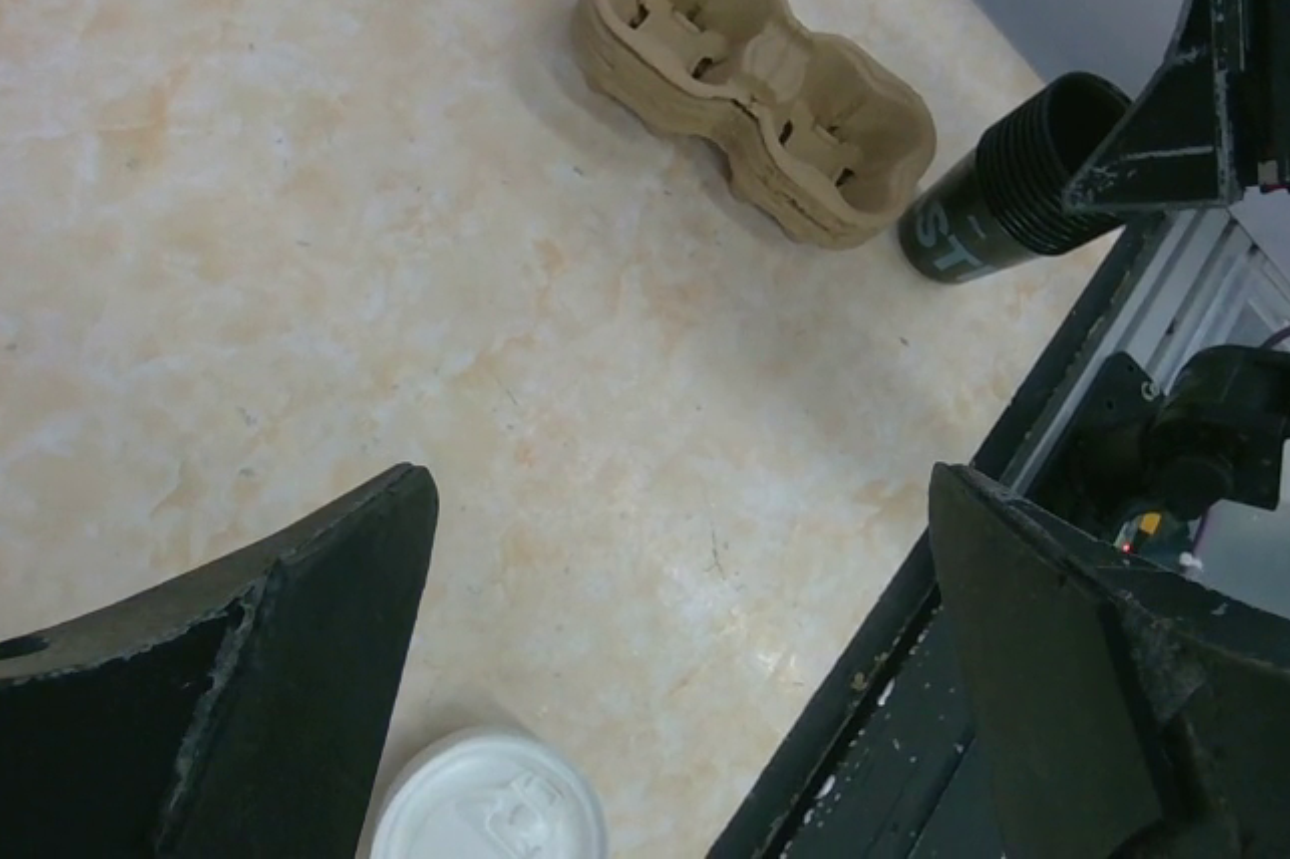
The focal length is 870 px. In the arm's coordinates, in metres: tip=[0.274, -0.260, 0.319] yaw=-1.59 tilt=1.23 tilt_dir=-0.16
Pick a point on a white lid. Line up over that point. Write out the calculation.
White lid: at (490, 799)
Going straight down, the gripper lands at: (446, 610)
Offset right in the image ≈ 0.019 m
Offset up in the image ≈ -0.079 m
Image right, in the arm's axes = (cos(yaw), sin(yaw)) = (cos(-1.59), sin(-1.59)) = (-0.019, -1.000)
Image up, in the arm's axes = (-sin(yaw), cos(yaw)) = (1.000, -0.019)
Move = offset right × image right + offset up × image up = 0.019 × (-0.019, -1.000) + (-0.079) × (1.000, -0.019) = (-0.079, -0.017) m
New position = tip + move = (0.274, -0.260) + (-0.079, -0.017) = (0.195, -0.277) m
Length of the move = √((-0.079)² + (-0.017)²) = 0.081 m
Lined up before moving (within 0.02 m)? 0.081 ≥ 0.02, so no
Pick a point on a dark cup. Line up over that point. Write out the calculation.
Dark cup: at (986, 221)
Going straight down, the gripper lands at: (446, 610)
Offset right in the image ≈ 0.278 m
Offset up in the image ≈ 0.222 m
Image right, in the arm's axes = (cos(yaw), sin(yaw)) = (cos(-1.59), sin(-1.59)) = (-0.019, -1.000)
Image up, in the arm's axes = (-sin(yaw), cos(yaw)) = (1.000, -0.019)
Move = offset right × image right + offset up × image up = 0.278 × (-0.019, -1.000) + 0.222 × (1.000, -0.019) = (0.217, -0.282) m
New position = tip + move = (0.274, -0.260) + (0.217, -0.282) = (0.491, -0.542) m
Length of the move = √(0.217² + (-0.282)²) = 0.356 m
Lined up before moving (within 0.02 m)? 0.356 ≥ 0.02, so no
